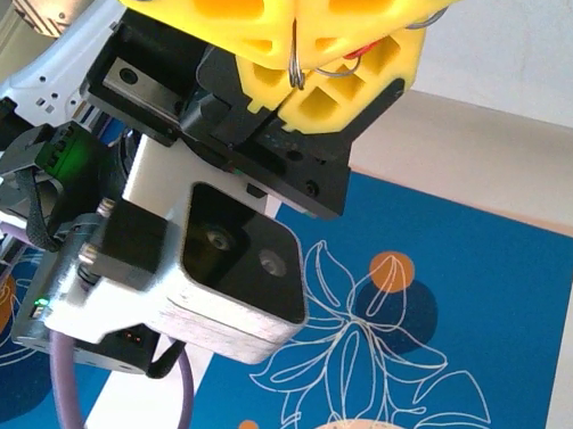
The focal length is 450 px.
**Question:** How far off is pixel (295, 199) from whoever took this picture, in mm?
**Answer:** 169

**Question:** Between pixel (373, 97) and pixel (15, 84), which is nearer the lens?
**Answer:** pixel (373, 97)

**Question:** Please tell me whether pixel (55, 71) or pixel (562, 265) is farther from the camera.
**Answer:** pixel (562, 265)

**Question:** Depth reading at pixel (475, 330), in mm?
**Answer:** 577

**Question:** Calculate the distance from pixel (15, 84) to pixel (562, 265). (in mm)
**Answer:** 681

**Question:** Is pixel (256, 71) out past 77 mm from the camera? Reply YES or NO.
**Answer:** YES

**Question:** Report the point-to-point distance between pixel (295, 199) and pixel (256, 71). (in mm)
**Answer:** 55

